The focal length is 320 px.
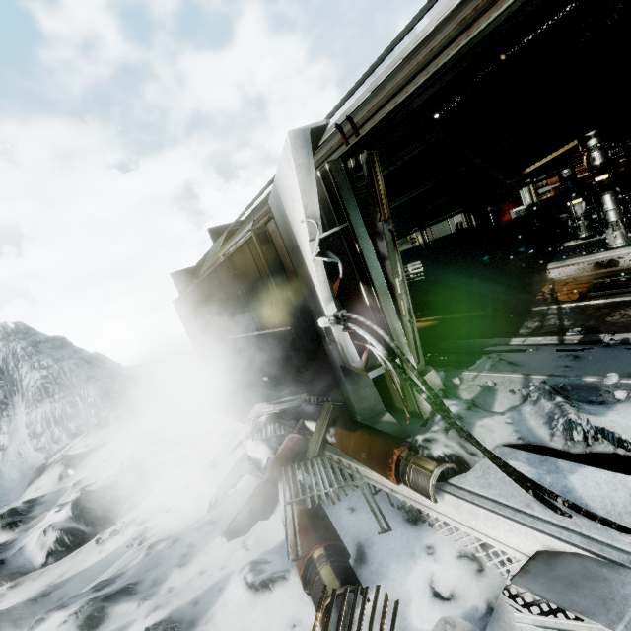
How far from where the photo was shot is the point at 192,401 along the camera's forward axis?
28.9 ft

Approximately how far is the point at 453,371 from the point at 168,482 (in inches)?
176

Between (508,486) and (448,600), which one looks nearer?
(448,600)

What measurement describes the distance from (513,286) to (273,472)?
7545mm

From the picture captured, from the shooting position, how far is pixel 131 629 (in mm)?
2207

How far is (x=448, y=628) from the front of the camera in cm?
172

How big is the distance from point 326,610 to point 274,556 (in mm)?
885

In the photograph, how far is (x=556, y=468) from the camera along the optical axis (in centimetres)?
209

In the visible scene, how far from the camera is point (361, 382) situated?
3.46m

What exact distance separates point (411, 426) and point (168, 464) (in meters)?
4.18

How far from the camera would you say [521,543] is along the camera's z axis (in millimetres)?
1803

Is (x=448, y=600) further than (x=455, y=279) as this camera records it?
No

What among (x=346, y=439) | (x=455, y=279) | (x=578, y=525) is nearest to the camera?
(x=578, y=525)

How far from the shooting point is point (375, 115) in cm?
269

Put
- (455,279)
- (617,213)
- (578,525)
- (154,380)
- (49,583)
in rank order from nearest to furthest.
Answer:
(578,525) → (49,583) → (617,213) → (455,279) → (154,380)

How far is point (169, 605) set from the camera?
91.7 inches

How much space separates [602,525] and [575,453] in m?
0.58

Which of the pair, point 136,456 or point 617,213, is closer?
point 136,456

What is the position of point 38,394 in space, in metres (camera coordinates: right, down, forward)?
(-9.33, 2.68, 10.64)

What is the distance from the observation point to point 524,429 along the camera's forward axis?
2488 millimetres

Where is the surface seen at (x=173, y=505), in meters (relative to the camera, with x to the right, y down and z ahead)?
(-1.87, 2.49, 4.13)

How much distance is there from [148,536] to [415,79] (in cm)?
529

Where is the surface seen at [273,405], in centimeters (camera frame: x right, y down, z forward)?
(-64, 138, 482)
